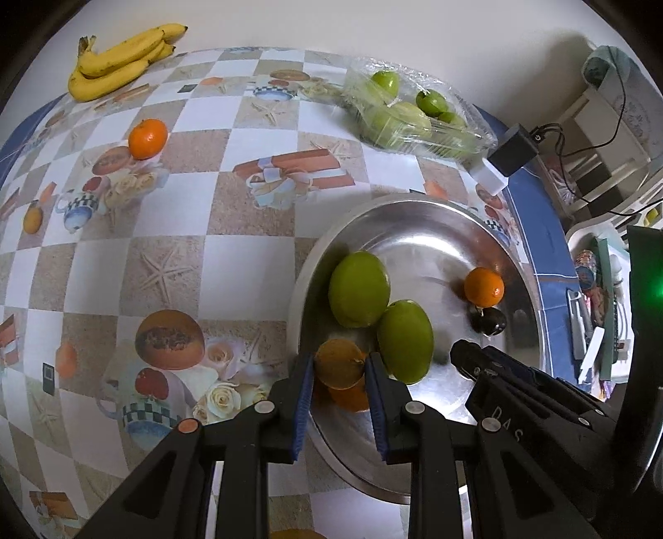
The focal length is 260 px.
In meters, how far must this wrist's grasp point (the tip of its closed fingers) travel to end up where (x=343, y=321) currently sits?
0.029

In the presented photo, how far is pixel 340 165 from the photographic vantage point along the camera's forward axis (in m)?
0.215

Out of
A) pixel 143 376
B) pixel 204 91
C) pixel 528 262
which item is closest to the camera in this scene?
pixel 143 376

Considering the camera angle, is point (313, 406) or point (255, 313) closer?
point (313, 406)

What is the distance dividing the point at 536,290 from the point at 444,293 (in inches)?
6.65

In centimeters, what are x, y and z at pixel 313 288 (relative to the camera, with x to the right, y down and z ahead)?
(-1.3, -0.2, 14.8)

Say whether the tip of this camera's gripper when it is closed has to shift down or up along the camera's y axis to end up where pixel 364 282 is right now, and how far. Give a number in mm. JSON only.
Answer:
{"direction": "up", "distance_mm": 40}

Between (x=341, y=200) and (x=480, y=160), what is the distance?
0.677 feet

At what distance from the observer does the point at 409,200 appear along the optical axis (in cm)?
18.2

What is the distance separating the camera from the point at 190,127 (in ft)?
0.610

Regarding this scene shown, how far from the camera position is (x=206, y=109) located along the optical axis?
0.196 metres

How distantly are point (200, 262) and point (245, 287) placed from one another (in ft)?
0.125

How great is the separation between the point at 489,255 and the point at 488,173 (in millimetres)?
132

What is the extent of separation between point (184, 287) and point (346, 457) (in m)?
0.154

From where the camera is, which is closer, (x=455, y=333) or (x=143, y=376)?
(x=143, y=376)

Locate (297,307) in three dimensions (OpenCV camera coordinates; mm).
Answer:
(-21, 9, 137)

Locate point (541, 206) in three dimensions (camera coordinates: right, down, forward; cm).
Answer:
(36.9, -15.3, 32.7)

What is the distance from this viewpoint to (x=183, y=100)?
0.630ft

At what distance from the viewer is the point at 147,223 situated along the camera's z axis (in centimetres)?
15.4

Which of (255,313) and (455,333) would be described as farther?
(455,333)

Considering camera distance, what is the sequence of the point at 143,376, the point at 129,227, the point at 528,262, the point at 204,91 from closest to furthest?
the point at 143,376 → the point at 129,227 → the point at 204,91 → the point at 528,262

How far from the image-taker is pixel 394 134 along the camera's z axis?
0.212 m

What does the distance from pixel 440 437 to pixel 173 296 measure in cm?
17.0

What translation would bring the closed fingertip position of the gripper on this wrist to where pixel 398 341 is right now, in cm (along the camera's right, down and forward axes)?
(3.8, -0.4, 1.9)

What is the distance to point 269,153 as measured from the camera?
199 mm

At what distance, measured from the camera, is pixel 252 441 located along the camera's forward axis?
0.061 meters

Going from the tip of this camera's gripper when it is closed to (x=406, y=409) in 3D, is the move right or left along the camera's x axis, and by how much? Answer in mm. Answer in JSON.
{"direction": "right", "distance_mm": 24}
